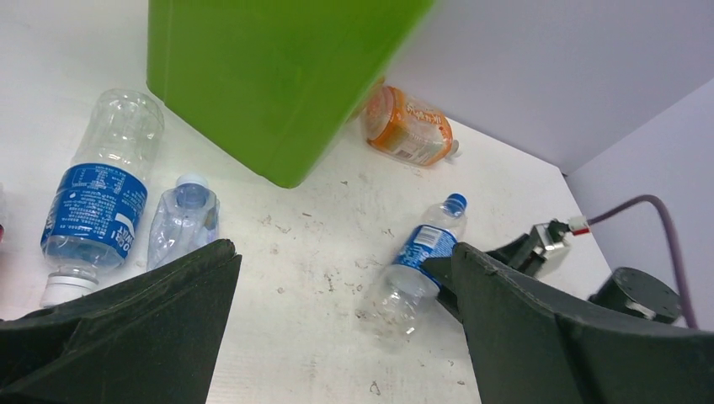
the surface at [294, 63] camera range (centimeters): 34
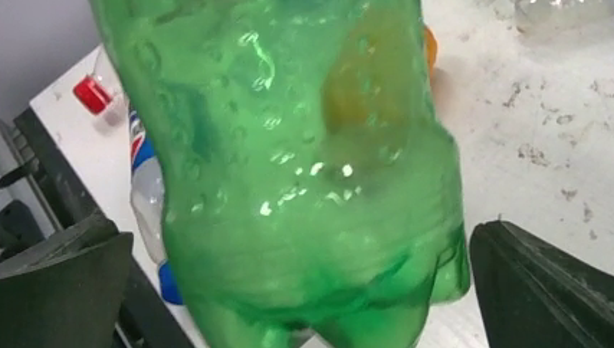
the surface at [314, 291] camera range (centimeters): 10
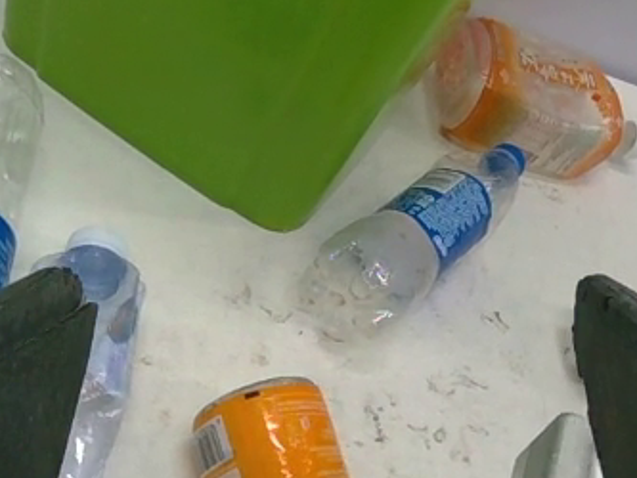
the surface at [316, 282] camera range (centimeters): 46
